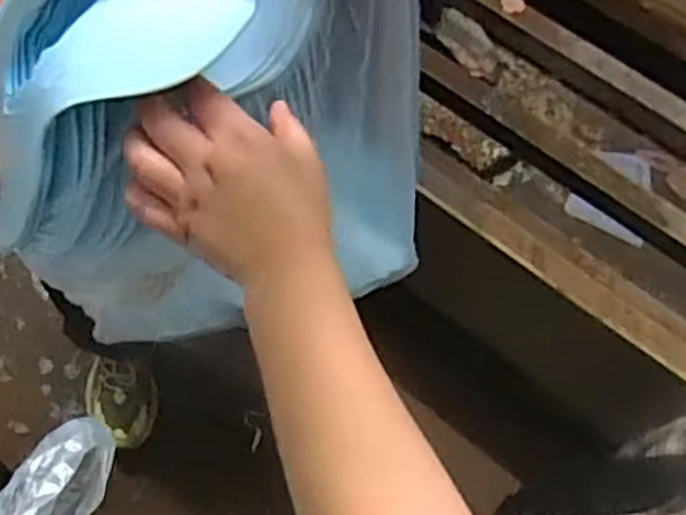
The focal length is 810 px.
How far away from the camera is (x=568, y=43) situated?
4.020 ft

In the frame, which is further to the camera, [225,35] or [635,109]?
[635,109]

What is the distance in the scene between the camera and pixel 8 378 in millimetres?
1314

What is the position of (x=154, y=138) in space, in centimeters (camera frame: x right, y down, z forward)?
(-10.3, -6.4, 43.5)

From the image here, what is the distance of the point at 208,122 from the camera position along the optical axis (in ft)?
1.427

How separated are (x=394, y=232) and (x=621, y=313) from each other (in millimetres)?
366

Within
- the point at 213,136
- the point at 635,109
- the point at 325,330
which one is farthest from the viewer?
the point at 635,109

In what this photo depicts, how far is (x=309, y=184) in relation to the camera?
43.6cm

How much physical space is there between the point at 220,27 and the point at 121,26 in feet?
0.187

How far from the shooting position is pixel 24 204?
0.485 meters

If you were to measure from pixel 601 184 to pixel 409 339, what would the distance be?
1.035 ft

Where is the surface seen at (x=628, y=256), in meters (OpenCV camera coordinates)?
(0.419, 0.004, 1.308)

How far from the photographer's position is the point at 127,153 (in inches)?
17.29

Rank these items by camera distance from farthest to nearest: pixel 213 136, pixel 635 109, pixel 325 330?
pixel 635 109, pixel 213 136, pixel 325 330

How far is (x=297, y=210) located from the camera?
426 mm

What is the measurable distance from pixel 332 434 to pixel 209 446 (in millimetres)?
1048

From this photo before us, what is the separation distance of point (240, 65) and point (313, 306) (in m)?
0.175

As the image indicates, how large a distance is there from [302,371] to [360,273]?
1.310ft

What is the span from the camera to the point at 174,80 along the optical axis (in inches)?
16.38

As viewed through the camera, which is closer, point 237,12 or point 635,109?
point 237,12

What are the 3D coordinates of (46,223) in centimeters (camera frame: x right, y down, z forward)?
(-18.6, -2.2, 49.0)

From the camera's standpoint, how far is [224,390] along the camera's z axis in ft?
4.561
